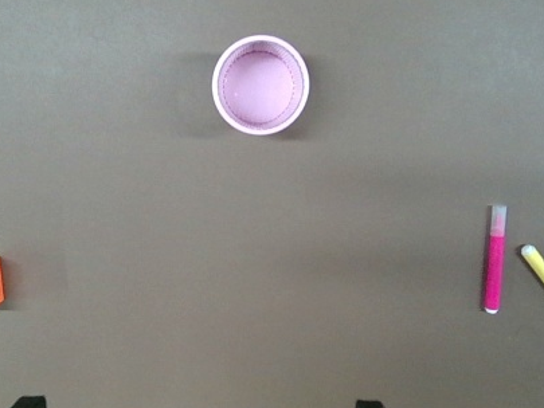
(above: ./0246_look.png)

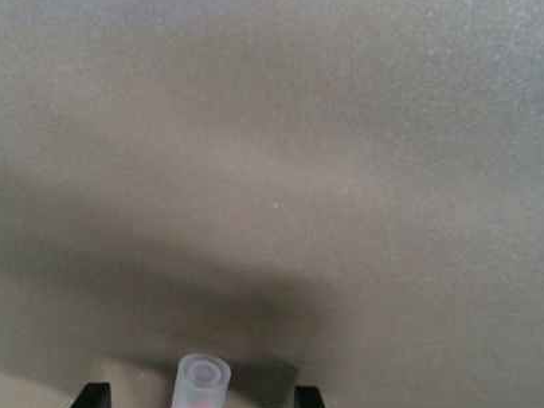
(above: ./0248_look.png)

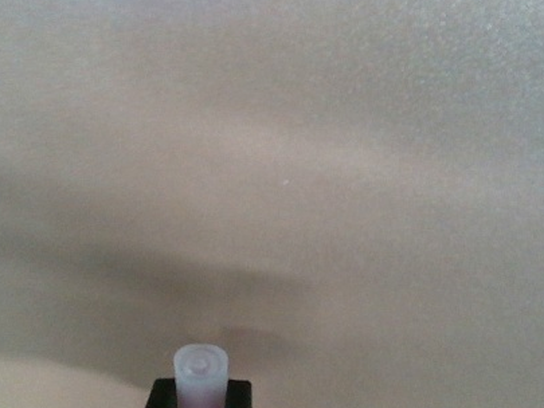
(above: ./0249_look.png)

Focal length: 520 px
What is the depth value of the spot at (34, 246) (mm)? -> 148
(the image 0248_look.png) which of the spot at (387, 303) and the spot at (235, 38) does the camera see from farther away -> spot at (387, 303)
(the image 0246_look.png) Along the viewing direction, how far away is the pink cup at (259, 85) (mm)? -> 579
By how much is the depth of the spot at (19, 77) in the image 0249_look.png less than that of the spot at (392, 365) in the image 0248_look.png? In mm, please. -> 25
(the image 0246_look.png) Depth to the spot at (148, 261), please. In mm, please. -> 618
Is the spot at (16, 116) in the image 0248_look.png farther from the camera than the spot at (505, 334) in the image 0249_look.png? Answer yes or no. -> No.
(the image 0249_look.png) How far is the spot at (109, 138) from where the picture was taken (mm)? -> 133
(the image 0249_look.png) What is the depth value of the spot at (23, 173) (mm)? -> 138
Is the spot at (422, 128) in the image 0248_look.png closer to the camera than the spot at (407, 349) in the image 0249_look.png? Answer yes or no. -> Yes.
